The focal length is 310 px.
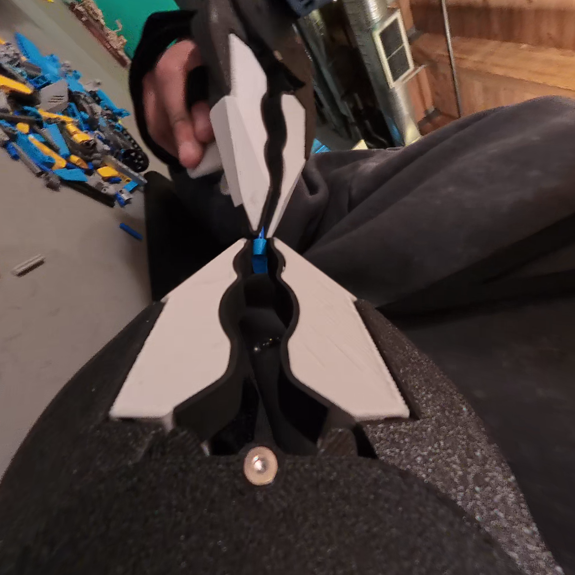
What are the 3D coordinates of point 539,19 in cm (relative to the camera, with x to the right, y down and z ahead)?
(217.4, -235.1, 269.0)

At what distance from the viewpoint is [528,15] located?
272.8cm

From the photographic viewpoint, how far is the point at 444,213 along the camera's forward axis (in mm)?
253

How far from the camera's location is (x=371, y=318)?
0.09 m

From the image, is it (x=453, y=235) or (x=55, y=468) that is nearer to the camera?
(x=55, y=468)

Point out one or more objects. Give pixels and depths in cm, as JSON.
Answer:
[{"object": "grey table", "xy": [18, 297], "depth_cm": 15.5}]

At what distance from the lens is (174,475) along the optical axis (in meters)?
0.05

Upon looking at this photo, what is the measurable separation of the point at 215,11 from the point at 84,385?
17.0 cm

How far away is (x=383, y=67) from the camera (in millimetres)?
3454

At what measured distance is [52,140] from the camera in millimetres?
256

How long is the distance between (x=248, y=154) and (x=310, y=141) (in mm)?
66

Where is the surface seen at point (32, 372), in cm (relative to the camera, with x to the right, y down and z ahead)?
(-12.3, 4.0, 14.1)

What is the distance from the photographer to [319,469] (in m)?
0.05

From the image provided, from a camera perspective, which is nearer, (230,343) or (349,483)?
(349,483)

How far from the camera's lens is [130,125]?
52.7 centimetres

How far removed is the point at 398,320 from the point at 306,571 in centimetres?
22.4

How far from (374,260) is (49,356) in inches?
9.46
